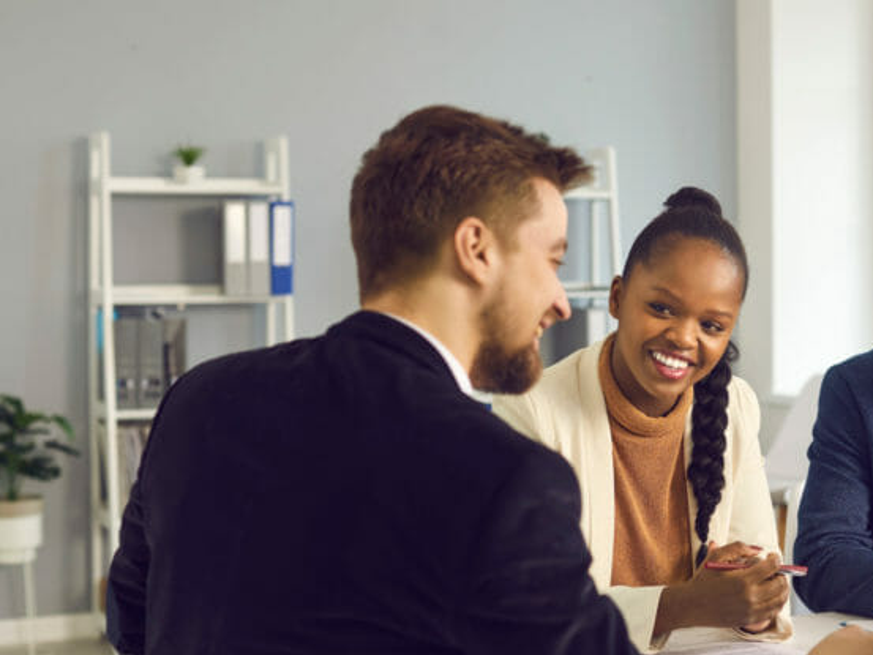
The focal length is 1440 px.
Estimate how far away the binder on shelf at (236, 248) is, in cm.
475.0
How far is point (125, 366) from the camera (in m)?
4.703
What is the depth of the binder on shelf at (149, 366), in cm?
473.0
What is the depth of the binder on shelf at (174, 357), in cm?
476.6
